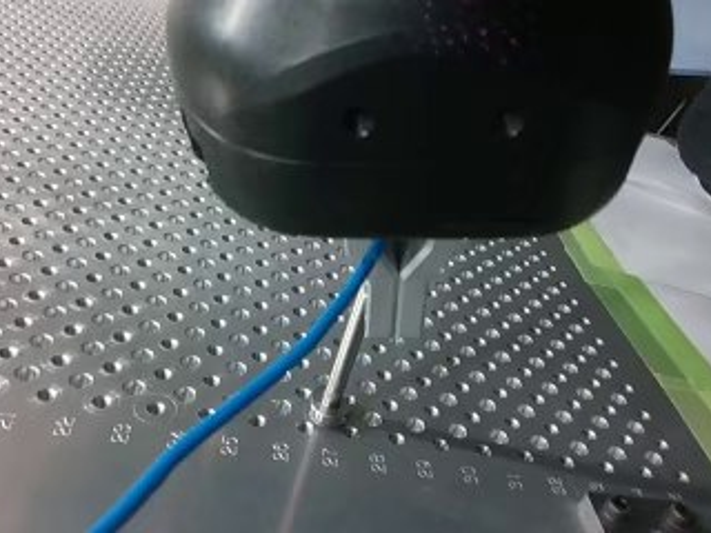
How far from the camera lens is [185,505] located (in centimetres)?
22.9

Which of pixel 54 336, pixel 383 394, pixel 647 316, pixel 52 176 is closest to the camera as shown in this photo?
pixel 54 336

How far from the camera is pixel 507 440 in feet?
0.996

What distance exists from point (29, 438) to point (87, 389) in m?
0.031

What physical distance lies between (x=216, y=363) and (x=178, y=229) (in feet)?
0.366

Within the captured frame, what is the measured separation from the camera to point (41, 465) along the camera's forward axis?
0.227 meters

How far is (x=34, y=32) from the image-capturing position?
1.919ft

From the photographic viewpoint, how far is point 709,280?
1.754 ft

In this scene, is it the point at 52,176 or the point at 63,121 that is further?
the point at 63,121

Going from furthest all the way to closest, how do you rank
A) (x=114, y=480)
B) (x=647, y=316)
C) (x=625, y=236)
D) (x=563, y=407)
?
(x=625, y=236) → (x=647, y=316) → (x=563, y=407) → (x=114, y=480)

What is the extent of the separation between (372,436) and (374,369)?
0.145 feet

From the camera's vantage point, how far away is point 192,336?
308 mm

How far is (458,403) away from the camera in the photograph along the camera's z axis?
1.037ft

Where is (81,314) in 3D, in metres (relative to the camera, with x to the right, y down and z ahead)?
(-0.121, 0.021, 0.297)

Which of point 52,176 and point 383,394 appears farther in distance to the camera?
point 52,176

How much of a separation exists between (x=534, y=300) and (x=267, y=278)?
17.0 centimetres

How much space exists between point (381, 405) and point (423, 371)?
3.8 centimetres

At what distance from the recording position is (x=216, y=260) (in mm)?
361

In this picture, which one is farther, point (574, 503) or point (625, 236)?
point (625, 236)

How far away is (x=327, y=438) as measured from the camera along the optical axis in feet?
0.898

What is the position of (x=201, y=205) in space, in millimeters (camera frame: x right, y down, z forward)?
(-94, -37, 409)

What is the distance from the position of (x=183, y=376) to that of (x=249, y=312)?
5.9cm

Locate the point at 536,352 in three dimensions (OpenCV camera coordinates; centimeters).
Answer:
(10.0, 4.7, 37.2)
